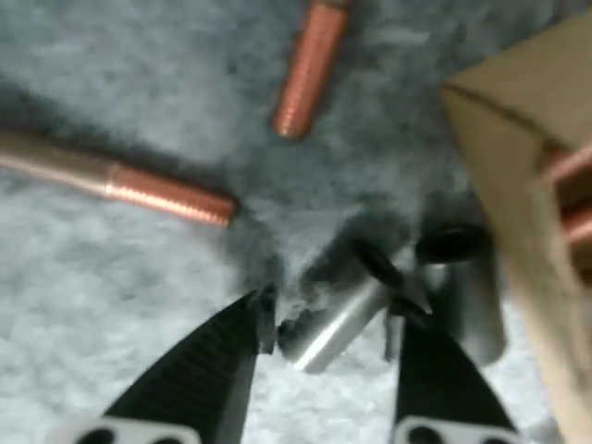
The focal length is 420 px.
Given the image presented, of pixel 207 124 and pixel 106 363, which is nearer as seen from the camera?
pixel 207 124

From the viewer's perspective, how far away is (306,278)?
0.328 ft

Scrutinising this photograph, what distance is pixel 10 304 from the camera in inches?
4.27

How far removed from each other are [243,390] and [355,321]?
0.03m

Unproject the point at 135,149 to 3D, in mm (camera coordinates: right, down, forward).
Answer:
(-36, -15, 88)

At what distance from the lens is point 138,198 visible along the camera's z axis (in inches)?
3.44

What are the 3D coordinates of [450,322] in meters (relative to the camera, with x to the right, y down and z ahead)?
(0.033, 0.023, 0.097)

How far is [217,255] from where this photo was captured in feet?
0.32

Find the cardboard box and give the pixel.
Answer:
(518,129)

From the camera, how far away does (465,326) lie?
9.6 centimetres

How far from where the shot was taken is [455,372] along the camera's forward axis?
8.3 centimetres

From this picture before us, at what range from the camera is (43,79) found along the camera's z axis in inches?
3.31

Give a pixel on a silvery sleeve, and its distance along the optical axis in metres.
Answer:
[337,325], 0.099 metres

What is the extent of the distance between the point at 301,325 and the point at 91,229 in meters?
0.05

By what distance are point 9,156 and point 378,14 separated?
3.03 inches

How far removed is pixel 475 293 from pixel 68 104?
3.75 inches

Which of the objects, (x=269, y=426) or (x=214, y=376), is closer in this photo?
(x=214, y=376)

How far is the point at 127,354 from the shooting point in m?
0.11

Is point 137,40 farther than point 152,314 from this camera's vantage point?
No
